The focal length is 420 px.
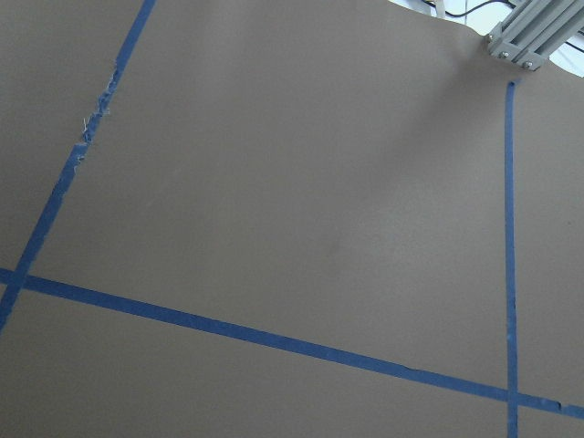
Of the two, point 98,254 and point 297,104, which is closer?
point 98,254

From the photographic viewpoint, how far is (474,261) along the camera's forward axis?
0.394m

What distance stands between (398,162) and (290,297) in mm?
174

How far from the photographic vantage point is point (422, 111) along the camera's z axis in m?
0.443

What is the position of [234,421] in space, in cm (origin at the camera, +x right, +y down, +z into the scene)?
(-4.1, 14.0, 29.8)

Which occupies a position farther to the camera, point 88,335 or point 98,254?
point 98,254

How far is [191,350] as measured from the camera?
30.8cm

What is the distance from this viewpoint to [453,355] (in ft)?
1.167

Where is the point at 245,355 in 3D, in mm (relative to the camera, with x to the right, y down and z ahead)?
(-35, 100, 316)

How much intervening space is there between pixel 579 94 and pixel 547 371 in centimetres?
34.6

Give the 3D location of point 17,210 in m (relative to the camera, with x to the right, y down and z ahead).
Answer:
(-0.203, -0.008, 0.312)

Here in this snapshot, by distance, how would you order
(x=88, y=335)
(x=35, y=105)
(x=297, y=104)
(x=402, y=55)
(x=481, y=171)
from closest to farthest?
1. (x=88, y=335)
2. (x=35, y=105)
3. (x=297, y=104)
4. (x=481, y=171)
5. (x=402, y=55)

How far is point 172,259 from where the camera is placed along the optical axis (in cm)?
32.7

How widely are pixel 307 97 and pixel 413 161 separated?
122mm

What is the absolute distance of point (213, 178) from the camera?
1.179ft

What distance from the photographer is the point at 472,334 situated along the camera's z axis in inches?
14.46

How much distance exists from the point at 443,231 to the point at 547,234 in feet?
0.391

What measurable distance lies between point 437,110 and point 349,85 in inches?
3.93

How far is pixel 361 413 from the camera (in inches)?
12.59

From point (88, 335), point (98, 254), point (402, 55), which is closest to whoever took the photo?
point (88, 335)

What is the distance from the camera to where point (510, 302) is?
388 mm

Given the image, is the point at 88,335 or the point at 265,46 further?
the point at 265,46

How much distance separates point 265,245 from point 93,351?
14.6cm
